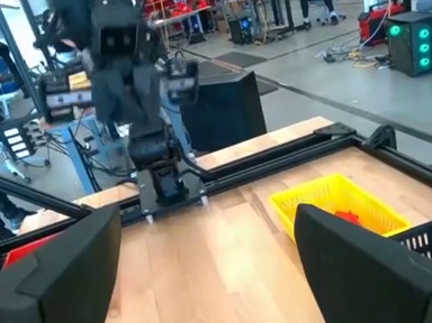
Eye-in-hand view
What is the depth value of the spot at 20,275 in cm? Return JSON. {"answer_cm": 6.1}
What is the depth value of the spot at 118,294 in cm? Return JSON. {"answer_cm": 51.0}
What is the depth value of the spot at 397,105 in cm? Return JSON. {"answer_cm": 296.8}
